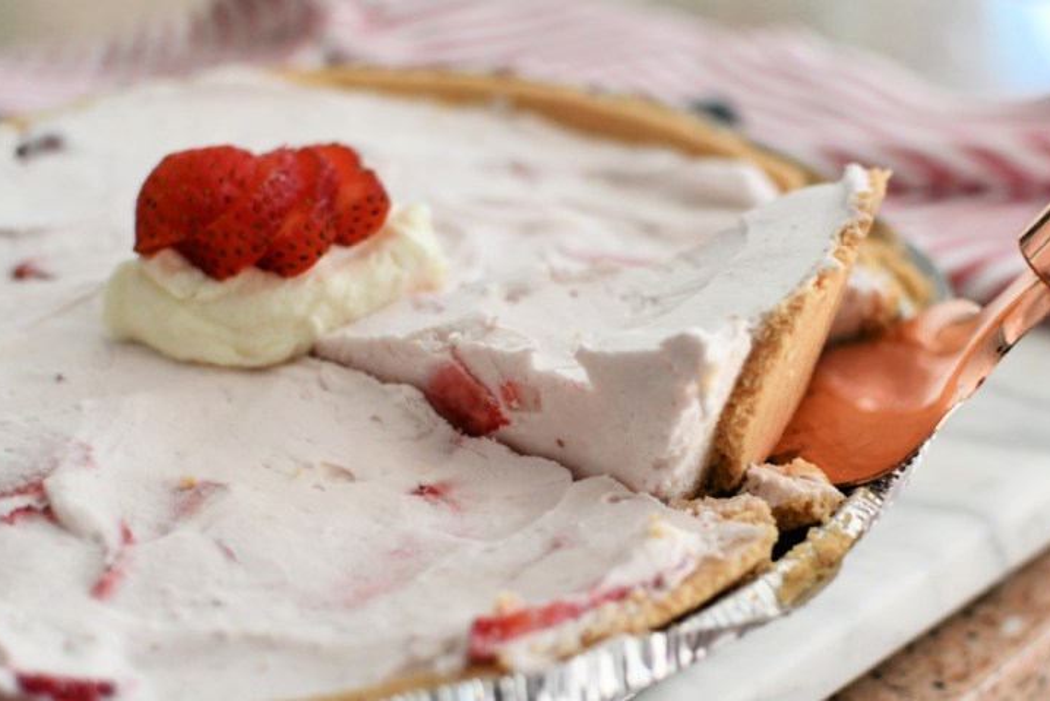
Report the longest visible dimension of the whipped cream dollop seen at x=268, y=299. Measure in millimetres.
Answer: End to end, the whipped cream dollop seen at x=268, y=299 spans about 58 mm.
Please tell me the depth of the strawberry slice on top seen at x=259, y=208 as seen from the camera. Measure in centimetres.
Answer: The z-distance from the camera to the strawberry slice on top seen at x=259, y=208 is 35.5 cm.
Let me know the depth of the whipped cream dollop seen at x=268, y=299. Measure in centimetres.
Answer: The whipped cream dollop seen at x=268, y=299 has a depth from the camera of 36.0 cm.
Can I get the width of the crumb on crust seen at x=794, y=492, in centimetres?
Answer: The crumb on crust seen at x=794, y=492 measures 1.5 cm across.
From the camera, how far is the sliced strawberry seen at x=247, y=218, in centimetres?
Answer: Relative to the camera, the sliced strawberry seen at x=247, y=218 sits at a depth of 35.4 cm.
